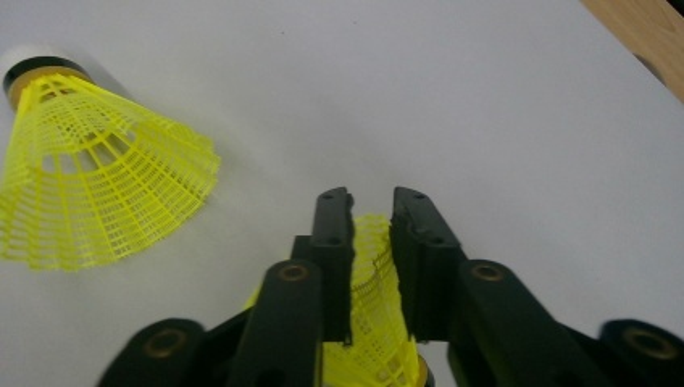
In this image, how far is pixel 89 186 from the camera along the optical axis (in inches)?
5.39

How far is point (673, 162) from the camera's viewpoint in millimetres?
208

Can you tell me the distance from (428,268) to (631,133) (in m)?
0.207

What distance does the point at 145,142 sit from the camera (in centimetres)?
14.3

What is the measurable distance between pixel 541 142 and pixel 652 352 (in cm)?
16.0

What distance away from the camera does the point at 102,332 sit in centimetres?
13.0

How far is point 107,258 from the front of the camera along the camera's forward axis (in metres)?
0.135

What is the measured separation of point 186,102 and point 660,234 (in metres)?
0.258

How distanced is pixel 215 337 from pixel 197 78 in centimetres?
13.1

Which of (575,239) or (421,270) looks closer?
(421,270)

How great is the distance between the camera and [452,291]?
0.247ft

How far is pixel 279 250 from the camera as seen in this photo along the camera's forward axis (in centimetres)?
15.0

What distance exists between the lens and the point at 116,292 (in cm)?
13.4

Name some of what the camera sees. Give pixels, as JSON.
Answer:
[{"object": "yellow mesh plastic shuttlecock", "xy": [379, 307]}]

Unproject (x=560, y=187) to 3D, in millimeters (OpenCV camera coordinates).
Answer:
(118, -3, 187)

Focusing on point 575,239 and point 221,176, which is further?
point 575,239

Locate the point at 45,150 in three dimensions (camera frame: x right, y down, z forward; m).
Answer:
(-0.092, -0.013, 0.109)

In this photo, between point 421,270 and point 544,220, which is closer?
point 421,270
